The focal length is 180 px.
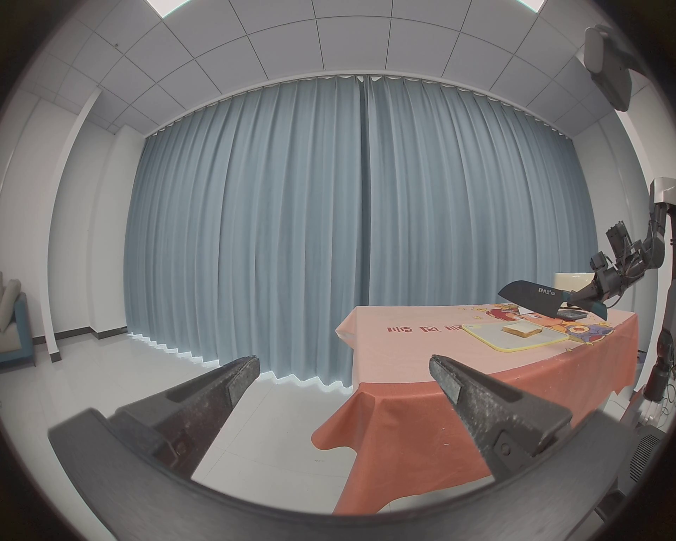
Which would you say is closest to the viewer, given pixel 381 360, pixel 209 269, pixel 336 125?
pixel 381 360

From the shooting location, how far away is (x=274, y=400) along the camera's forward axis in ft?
3.593

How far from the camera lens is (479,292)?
3.979 feet

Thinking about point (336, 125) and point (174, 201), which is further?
point (174, 201)

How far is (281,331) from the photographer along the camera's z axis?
1356 millimetres

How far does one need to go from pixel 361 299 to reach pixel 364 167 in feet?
3.275

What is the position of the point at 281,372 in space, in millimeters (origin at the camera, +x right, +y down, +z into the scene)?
(-468, 861, 1372)

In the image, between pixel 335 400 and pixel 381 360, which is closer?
pixel 381 360

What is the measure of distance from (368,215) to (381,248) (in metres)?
0.256

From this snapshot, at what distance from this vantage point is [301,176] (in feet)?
4.332

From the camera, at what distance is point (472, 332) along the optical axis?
0.382 metres

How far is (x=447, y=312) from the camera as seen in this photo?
62.7 cm

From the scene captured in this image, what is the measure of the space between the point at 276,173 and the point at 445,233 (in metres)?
1.395

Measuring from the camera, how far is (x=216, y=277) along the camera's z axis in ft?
4.512

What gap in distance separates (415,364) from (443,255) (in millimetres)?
1198

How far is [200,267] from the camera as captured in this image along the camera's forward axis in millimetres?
1395

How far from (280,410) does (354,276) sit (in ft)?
3.420

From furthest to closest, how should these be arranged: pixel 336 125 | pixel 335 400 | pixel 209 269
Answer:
pixel 209 269, pixel 336 125, pixel 335 400

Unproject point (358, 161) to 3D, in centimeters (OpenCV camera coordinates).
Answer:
(15.5, -81.0, 126.0)

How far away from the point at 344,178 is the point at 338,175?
0.060m

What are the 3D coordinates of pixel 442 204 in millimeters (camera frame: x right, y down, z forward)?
(797, -496, 1238)

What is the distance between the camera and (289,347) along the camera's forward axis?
54.79 inches

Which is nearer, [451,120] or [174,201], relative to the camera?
[451,120]
